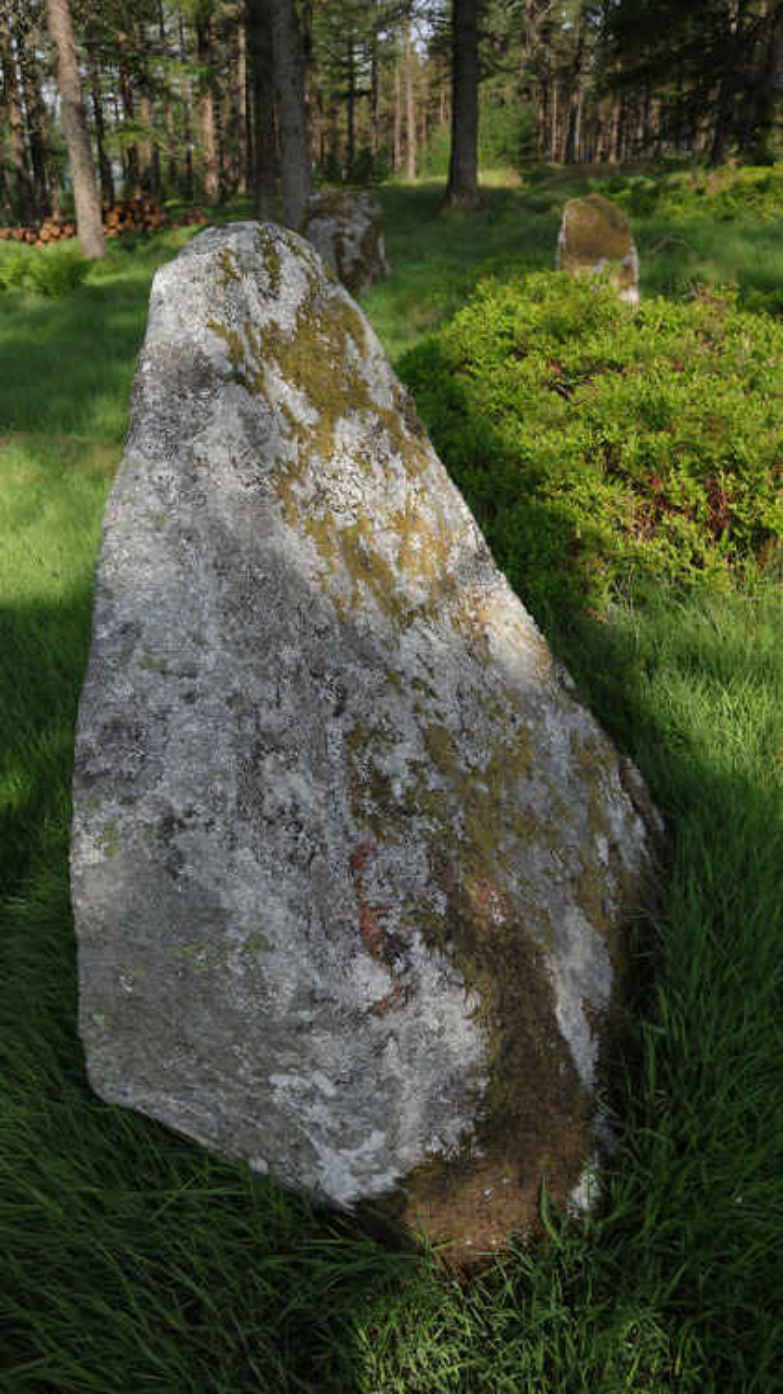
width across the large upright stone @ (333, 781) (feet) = 2.6
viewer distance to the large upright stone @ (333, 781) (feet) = 4.4
